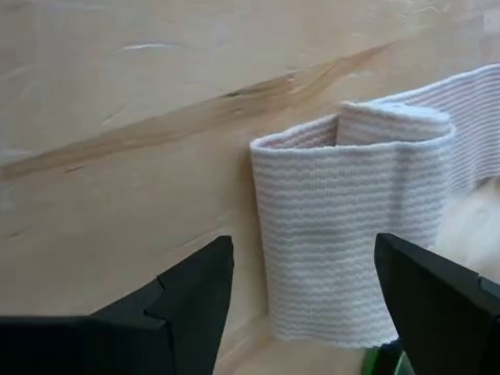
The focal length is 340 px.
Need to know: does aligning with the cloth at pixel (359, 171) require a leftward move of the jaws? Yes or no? No.
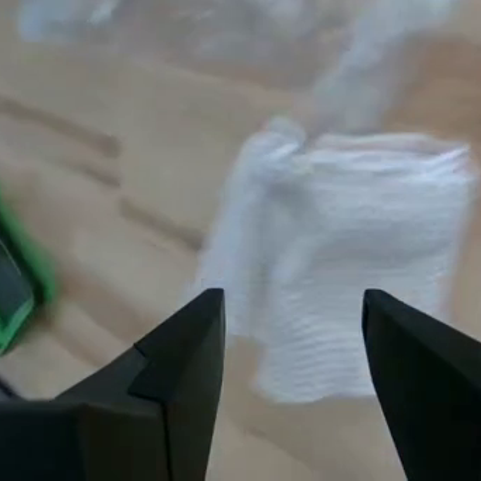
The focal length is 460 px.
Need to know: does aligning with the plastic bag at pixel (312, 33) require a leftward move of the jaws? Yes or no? No.
